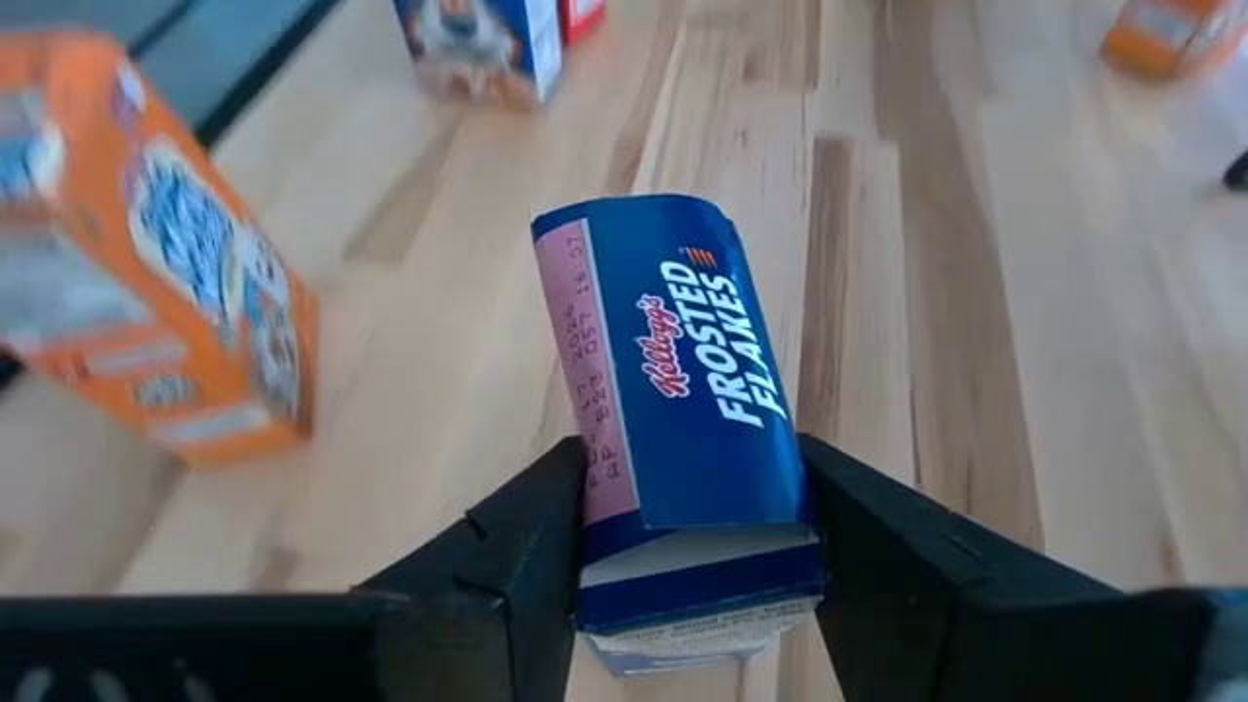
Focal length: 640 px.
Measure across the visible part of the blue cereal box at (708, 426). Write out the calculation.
True span: about 3.1 cm
Edges: (584, 440), (789, 417)
Span in pixels = sqrt((789 - 584)^2 + (440 - 417)^2) = 206 px
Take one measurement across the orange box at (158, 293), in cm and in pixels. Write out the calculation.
True span: about 11.1 cm
Edges: (158, 98), (158, 441)
Span in pixels = 441 - 98 = 343 px
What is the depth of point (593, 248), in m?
0.110
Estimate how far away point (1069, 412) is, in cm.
24.6
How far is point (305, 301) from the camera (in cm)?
26.5
